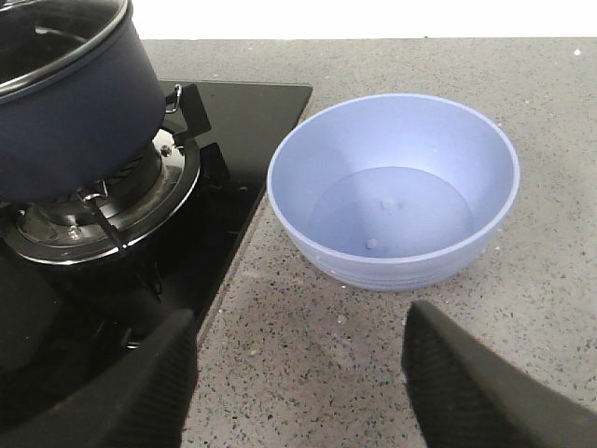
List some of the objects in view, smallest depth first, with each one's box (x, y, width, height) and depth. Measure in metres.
dark blue pot: [0, 6, 165, 197]; 0.284 m
black gas stove: [0, 81, 312, 365]; 0.342 m
light blue bowl: [267, 94, 253, 196]; 0.346 m

